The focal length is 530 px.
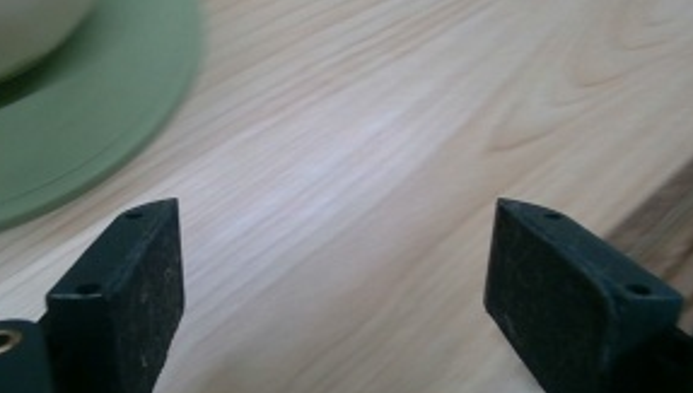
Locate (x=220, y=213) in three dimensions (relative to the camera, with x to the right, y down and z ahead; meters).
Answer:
(-0.035, 0.005, 0.141)

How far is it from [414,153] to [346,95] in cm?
3.0

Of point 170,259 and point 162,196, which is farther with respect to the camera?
point 162,196

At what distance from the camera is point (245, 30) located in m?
0.18

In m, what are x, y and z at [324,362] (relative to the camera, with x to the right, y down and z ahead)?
(-0.005, 0.039, 0.124)

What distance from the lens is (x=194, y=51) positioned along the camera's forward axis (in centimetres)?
16.9

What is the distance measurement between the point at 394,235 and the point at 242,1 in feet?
0.35

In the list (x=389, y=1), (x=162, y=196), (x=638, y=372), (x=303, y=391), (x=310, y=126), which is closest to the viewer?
(x=638, y=372)

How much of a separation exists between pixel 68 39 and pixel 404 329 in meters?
0.14

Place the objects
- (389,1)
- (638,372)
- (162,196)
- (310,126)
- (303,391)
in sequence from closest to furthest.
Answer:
(638,372), (303,391), (162,196), (310,126), (389,1)

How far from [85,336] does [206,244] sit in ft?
0.23

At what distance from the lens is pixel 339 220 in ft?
0.48

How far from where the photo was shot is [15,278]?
12.2 cm

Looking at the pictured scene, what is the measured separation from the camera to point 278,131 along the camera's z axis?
0.16 m

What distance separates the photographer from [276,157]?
0.507 ft

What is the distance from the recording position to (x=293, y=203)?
5.77 inches

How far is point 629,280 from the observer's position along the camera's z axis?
0.241 ft

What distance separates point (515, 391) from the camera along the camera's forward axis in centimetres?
12.7

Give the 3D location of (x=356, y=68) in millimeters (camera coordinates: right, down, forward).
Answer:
(3, -43, 179)

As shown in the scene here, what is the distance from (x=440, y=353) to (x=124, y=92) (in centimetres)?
11.7

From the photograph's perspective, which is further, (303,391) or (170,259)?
(303,391)

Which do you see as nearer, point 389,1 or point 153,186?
point 153,186

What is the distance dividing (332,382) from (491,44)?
135 millimetres
